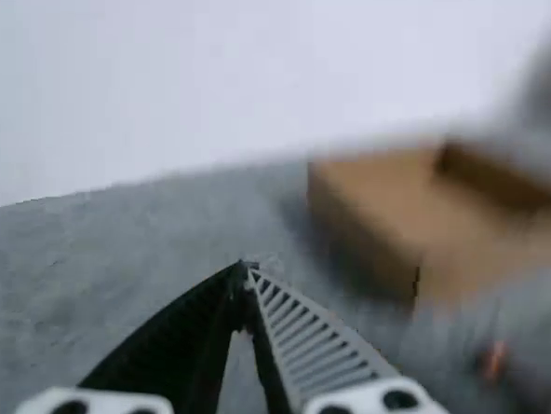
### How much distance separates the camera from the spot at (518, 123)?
Roughly 0.614 meters.

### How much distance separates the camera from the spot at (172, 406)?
Roughly 0.076 meters.

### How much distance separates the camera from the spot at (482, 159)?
Roughly 0.403 meters.

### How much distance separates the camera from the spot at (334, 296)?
Roughly 0.293 meters.

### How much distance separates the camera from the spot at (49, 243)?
Roughly 0.357 meters.

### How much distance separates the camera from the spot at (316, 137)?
Roughly 0.529 meters.

